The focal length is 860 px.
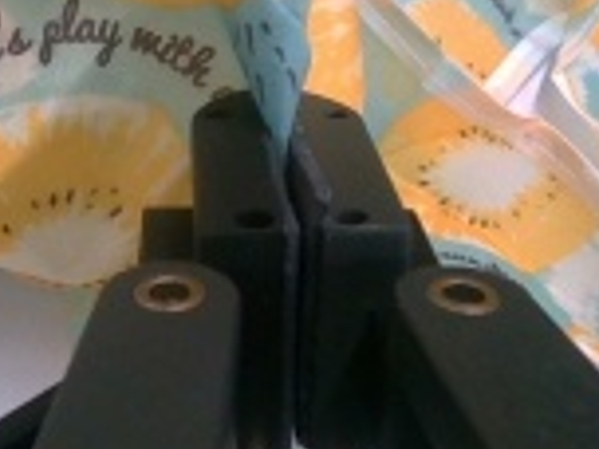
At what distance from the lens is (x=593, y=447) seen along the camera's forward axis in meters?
0.061

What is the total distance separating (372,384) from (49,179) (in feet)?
0.200

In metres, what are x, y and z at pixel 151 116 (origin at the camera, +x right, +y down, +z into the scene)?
(-0.022, -0.016, 0.127)

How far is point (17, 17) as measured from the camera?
121mm

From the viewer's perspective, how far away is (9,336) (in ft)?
0.431

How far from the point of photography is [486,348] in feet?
0.233

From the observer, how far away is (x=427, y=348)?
0.232 feet

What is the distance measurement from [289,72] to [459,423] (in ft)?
0.179

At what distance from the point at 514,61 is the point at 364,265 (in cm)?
14.4

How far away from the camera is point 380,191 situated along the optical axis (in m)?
0.092

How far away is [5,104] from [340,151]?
0.173ft

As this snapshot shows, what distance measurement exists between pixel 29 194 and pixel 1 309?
2.2 centimetres

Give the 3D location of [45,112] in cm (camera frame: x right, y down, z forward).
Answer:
(-3.8, -1.7, 12.3)

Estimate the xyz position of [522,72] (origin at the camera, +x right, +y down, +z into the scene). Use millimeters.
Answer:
(54, -37, 215)

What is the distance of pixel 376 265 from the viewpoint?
8.5 cm

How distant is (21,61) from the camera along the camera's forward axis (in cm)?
12.2

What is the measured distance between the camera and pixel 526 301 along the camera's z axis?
79mm
